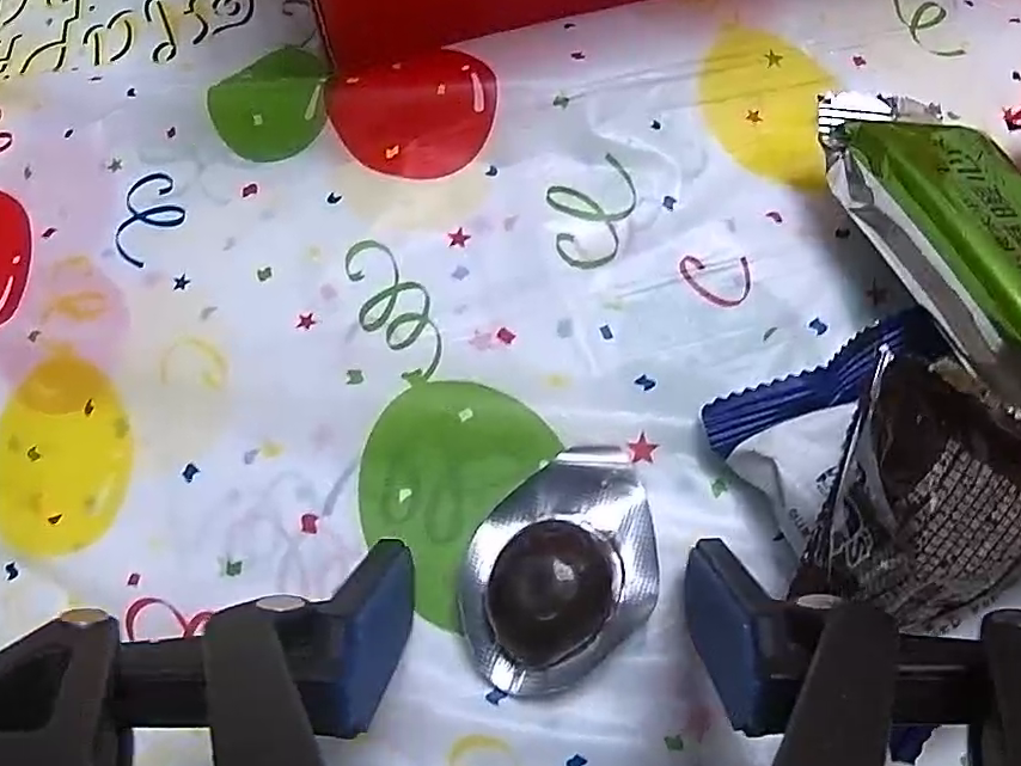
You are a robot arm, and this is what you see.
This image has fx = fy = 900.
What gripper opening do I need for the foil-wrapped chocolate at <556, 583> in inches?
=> 1.8 in
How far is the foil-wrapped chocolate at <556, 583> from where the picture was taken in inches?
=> 6.2 in
